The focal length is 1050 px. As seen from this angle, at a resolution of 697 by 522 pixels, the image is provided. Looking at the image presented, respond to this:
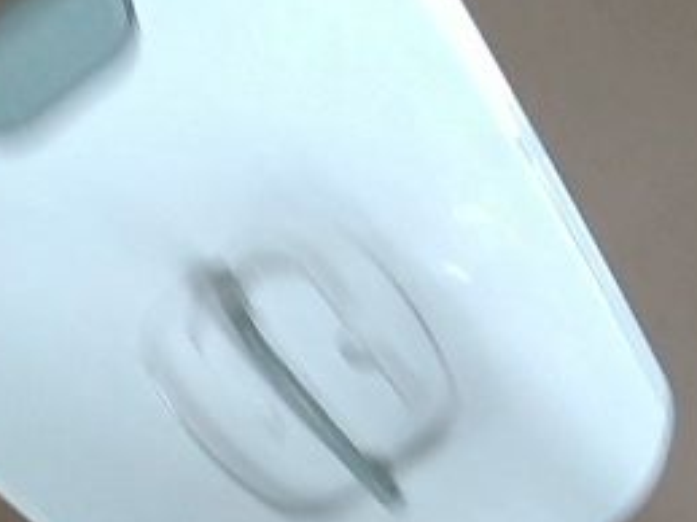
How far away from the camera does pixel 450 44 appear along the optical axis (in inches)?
14.27

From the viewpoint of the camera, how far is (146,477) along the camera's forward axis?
0.400 metres

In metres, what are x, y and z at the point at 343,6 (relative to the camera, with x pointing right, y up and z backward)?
(-0.002, 0.080, -0.346)

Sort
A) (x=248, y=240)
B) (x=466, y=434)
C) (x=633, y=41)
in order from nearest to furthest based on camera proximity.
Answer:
(x=248, y=240) < (x=466, y=434) < (x=633, y=41)

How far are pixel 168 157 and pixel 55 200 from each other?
0.040 metres

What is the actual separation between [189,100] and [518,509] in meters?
0.236

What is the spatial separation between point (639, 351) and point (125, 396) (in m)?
0.218

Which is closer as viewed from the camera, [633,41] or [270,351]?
[270,351]

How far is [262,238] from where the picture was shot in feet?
1.218

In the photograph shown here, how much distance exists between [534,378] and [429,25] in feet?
0.509

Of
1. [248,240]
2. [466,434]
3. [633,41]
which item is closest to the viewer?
[248,240]

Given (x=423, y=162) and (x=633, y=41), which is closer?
(x=423, y=162)

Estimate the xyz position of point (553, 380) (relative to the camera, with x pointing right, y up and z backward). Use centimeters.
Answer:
(8.5, -5.1, -43.6)

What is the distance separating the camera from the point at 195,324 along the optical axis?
37.8cm

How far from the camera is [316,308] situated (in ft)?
1.282

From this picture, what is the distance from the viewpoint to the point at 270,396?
1.312 ft

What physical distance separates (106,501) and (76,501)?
0.011 m

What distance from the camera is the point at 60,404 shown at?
37.7 centimetres

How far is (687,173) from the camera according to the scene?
59.4 cm

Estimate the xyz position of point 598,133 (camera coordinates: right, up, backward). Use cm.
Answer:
(13.2, 6.6, -56.8)

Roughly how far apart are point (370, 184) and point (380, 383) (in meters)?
0.084

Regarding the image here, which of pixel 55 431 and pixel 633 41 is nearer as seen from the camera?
pixel 55 431

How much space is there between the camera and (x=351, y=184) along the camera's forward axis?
1.224 feet
